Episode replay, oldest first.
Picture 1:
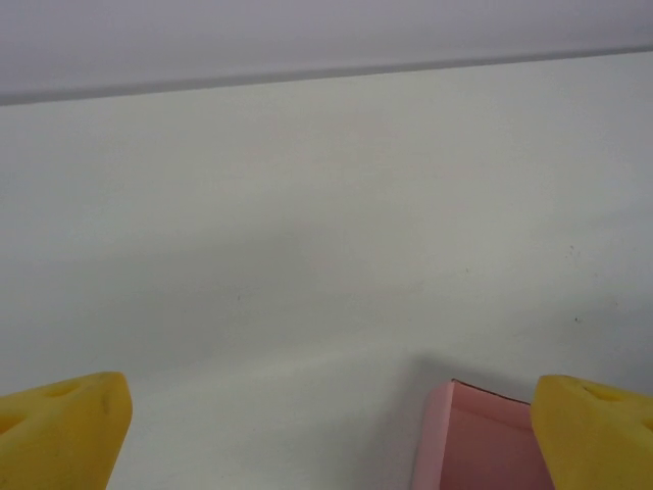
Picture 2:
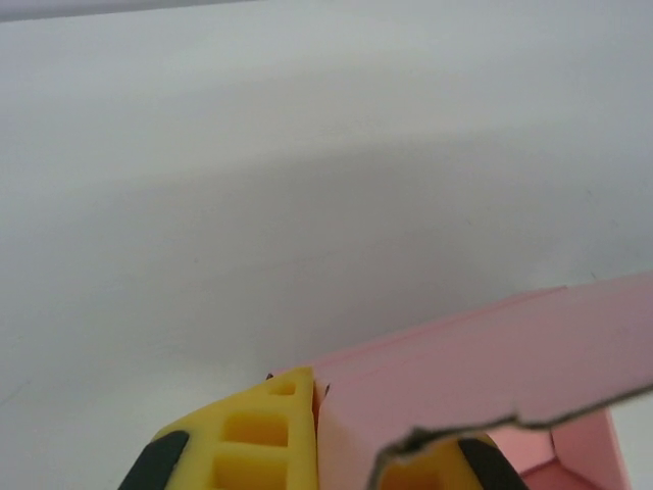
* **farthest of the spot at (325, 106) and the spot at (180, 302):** spot at (325, 106)
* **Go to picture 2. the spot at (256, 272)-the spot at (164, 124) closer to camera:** spot at (256, 272)
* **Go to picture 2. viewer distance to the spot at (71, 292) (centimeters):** 24.7
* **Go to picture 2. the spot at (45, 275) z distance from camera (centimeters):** 25.0
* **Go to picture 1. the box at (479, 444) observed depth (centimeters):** 27.1
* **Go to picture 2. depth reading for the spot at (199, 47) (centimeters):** 35.1
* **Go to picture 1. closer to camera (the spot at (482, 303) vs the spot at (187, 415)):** spot at (187, 415)
